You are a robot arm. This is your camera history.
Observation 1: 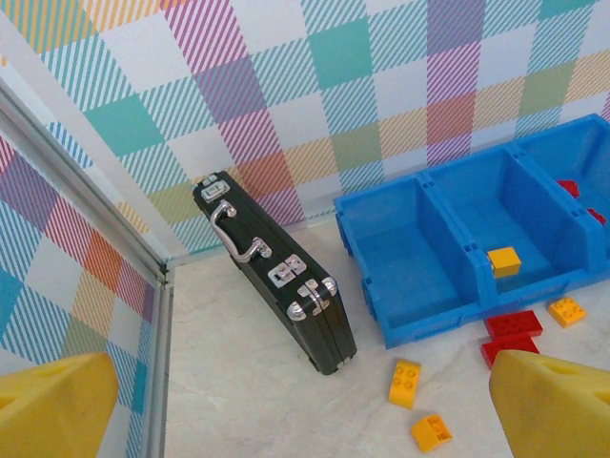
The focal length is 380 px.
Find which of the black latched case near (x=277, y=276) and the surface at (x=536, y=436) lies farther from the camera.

the black latched case near (x=277, y=276)

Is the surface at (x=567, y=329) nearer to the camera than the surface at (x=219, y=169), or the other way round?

the surface at (x=567, y=329)

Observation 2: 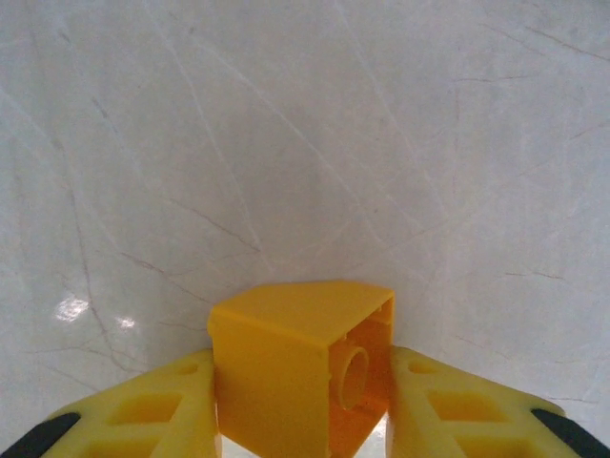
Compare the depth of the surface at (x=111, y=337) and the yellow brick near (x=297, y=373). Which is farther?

the surface at (x=111, y=337)

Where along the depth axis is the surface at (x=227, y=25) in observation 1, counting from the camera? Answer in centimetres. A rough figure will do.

50 cm

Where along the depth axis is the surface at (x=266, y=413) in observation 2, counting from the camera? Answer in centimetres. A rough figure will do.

7 cm

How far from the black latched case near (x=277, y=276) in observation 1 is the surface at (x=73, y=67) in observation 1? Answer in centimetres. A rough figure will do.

40 cm

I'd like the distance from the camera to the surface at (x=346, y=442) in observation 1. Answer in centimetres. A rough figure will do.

50 cm

